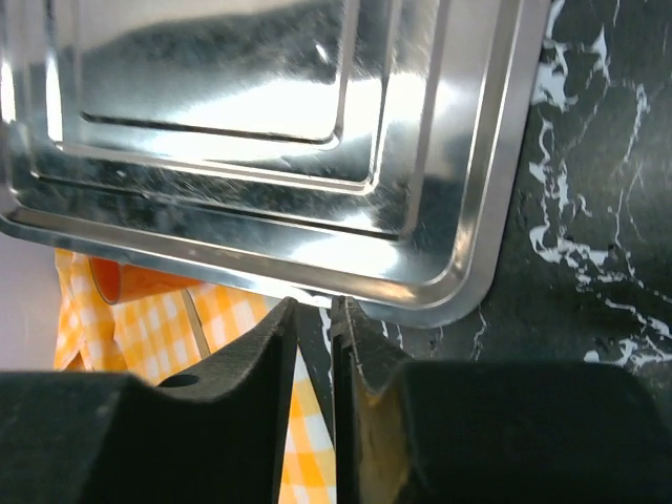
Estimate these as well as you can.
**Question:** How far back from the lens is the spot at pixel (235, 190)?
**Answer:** about 10.1 in

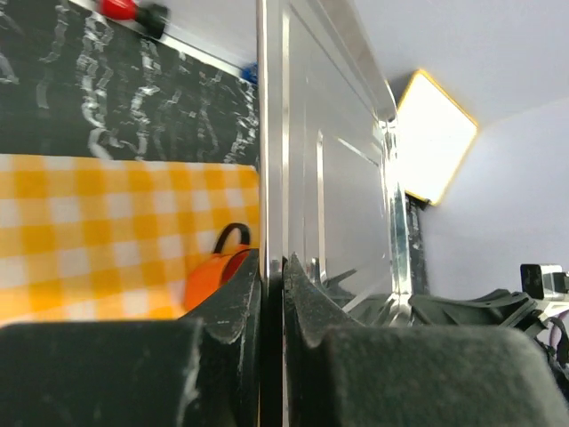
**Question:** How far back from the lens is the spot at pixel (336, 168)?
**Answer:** about 8.8 in

